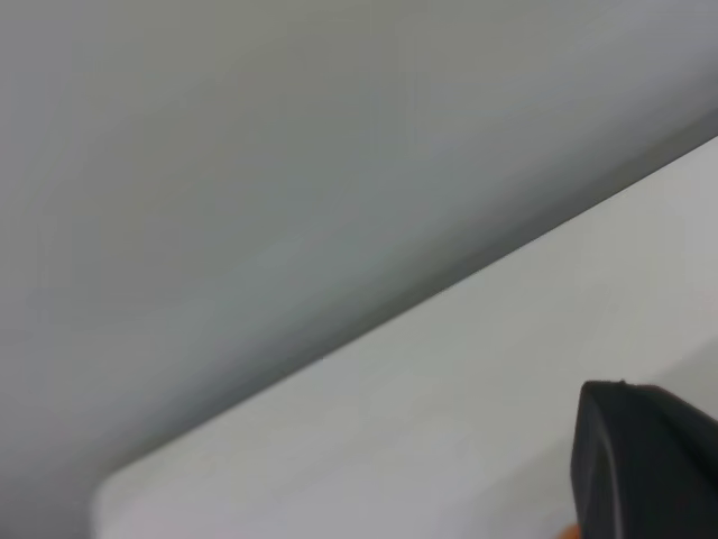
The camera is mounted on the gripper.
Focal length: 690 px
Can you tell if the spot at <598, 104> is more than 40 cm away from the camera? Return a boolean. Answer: True
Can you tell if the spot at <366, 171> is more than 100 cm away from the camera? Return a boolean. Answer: False
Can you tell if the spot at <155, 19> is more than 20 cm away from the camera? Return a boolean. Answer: True
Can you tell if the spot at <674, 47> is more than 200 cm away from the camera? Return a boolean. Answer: False
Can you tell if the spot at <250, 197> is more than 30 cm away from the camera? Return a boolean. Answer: True
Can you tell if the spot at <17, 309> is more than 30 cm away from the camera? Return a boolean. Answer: True
